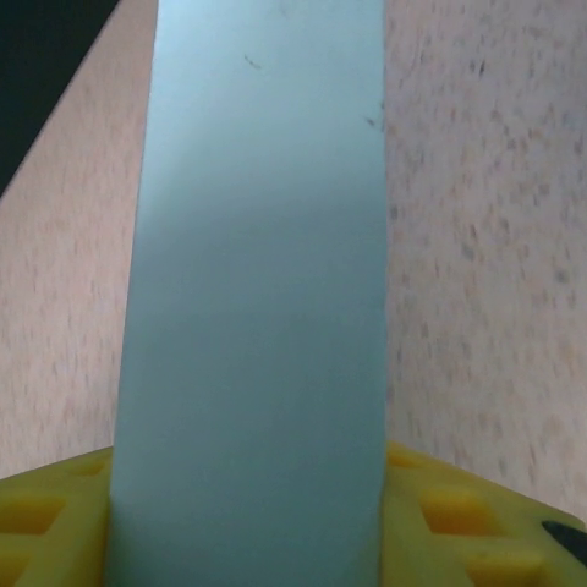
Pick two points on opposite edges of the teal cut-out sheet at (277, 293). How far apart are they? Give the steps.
Actual size ≈ 4.1 cm
Edges: (130, 292), (385, 294)
Apparent size = √((385 − 130)² + (294 − 292)²) = 255 px
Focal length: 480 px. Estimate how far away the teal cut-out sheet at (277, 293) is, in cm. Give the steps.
Depth = focal length × actual size / apparent size = 480 × 4.1 / 255 = 7.7 cm
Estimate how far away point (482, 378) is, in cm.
16.5
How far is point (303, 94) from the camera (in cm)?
8.2
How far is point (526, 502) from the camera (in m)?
0.068
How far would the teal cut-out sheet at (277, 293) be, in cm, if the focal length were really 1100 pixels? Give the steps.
Depth = focal length × actual size / apparent size = 1100 × 4.1 / 255 = 17.7 cm
